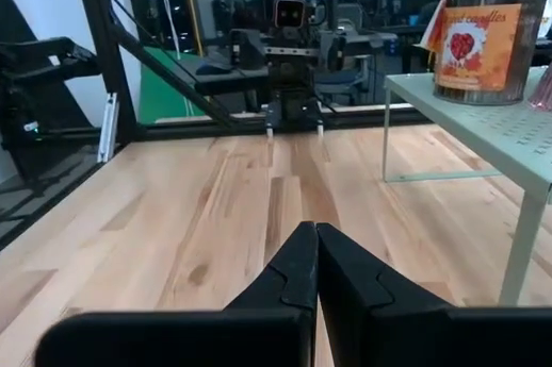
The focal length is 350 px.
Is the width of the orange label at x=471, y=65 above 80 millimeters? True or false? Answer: false
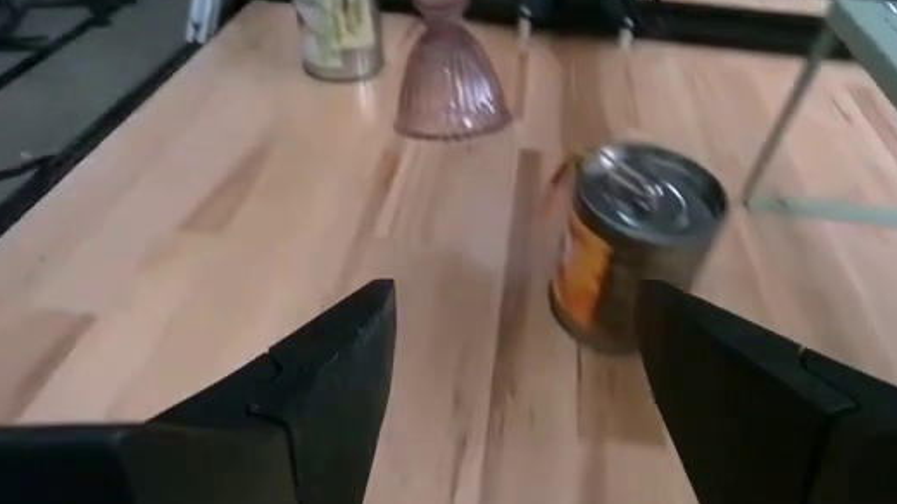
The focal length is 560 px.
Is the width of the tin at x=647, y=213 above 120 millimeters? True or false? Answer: false
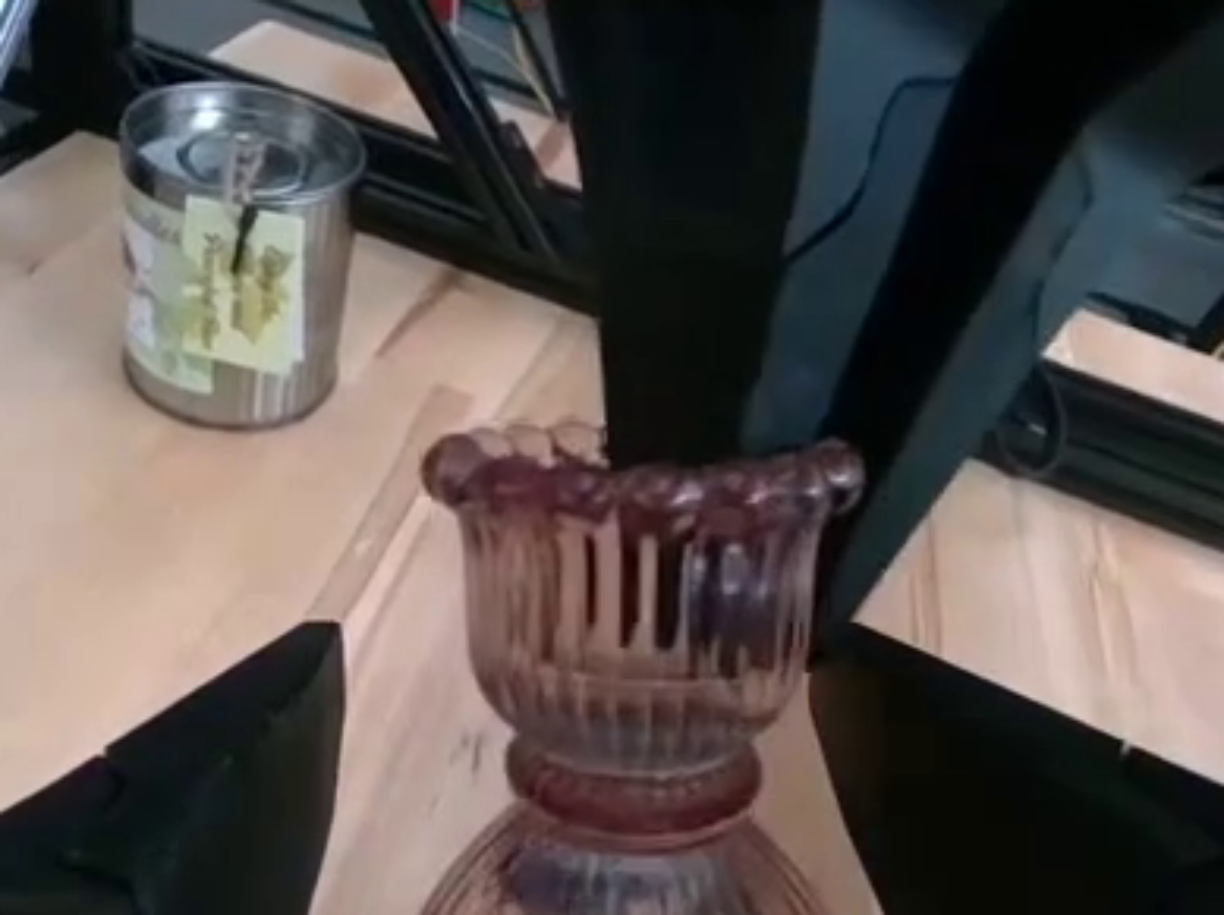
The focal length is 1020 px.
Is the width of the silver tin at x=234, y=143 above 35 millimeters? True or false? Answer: true
